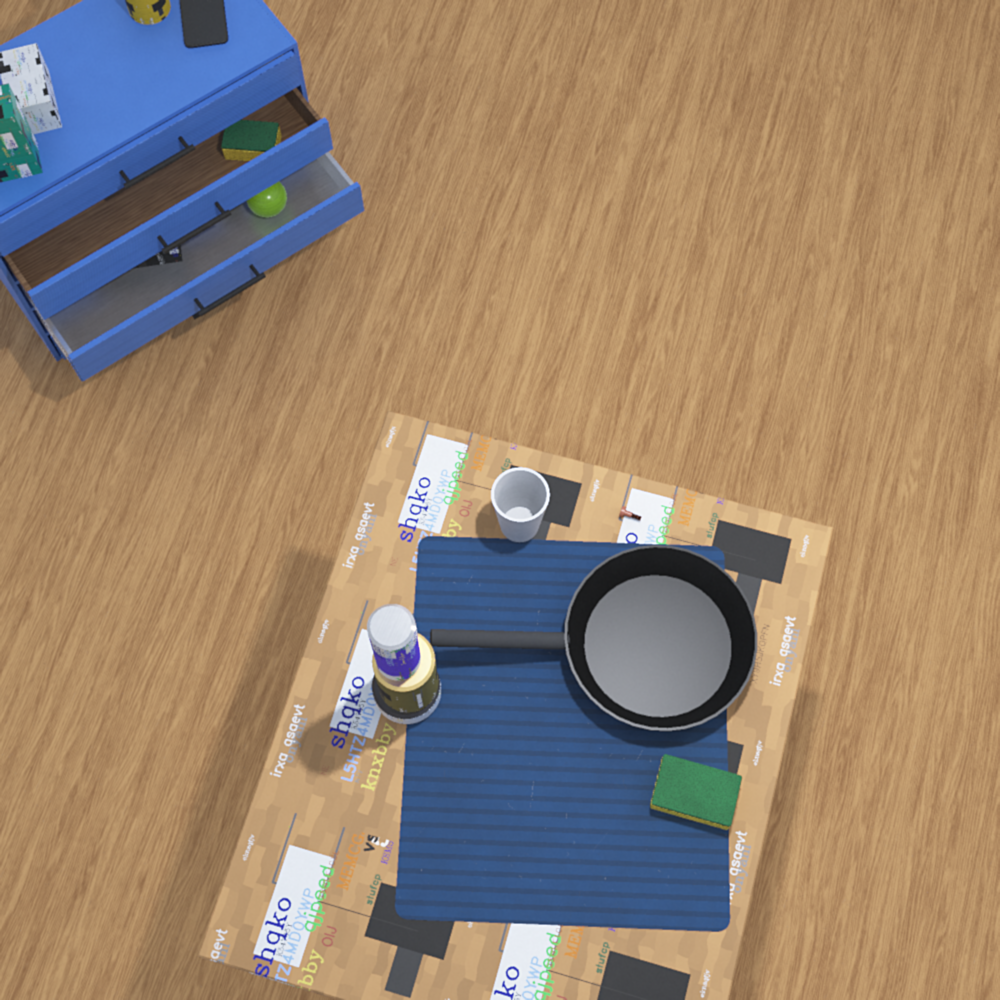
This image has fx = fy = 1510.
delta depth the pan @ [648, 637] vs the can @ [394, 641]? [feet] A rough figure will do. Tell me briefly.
Roughly 1 foot.
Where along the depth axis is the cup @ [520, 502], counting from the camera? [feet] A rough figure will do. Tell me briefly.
Depth: 6 feet.
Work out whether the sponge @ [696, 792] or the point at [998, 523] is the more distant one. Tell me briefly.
My answer is the point at [998, 523].
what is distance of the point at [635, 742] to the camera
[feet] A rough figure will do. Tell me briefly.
Estimated at 6 feet.
